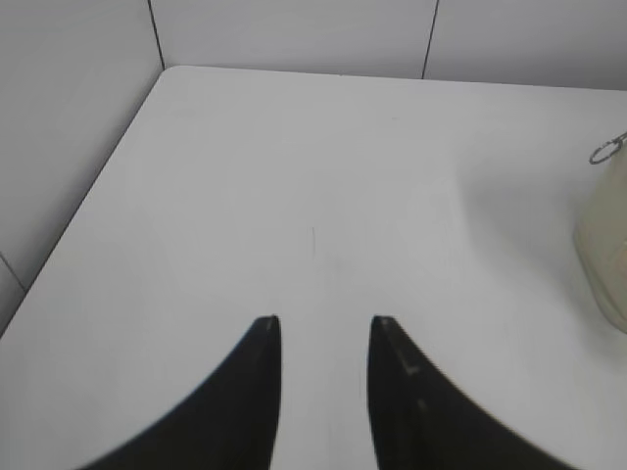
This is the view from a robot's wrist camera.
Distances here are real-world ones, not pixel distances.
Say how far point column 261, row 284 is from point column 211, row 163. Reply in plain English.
Estimated: 7.4 inches.
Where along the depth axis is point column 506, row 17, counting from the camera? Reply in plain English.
About 26.6 inches from the camera.
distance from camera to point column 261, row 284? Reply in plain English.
About 17.3 inches.
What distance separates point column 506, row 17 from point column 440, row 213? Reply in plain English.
Estimated: 13.8 inches.
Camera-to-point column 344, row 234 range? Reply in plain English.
I'd say 19.1 inches.
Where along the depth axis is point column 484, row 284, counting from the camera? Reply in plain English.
I'd estimate 17.5 inches.
